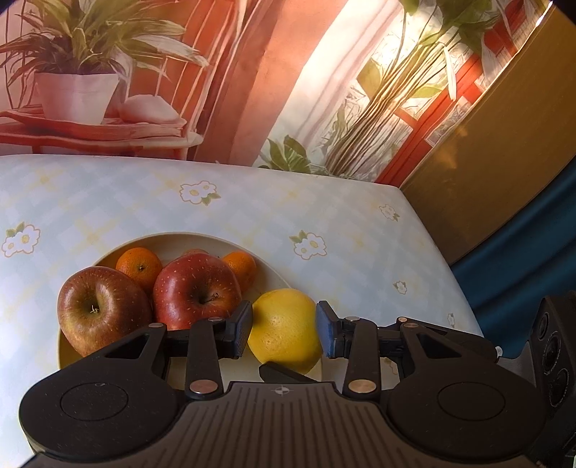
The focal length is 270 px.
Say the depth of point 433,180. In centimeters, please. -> Close to 59.1 centimeters.
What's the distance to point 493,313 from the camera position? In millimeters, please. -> 532 millimeters.
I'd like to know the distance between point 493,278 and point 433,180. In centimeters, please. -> Around 32.1 centimeters.
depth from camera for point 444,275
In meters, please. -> The camera is 0.395 meters from point 444,275.
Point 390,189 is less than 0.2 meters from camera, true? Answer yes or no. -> no
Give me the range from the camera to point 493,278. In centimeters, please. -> Approximately 57.0 centimeters.
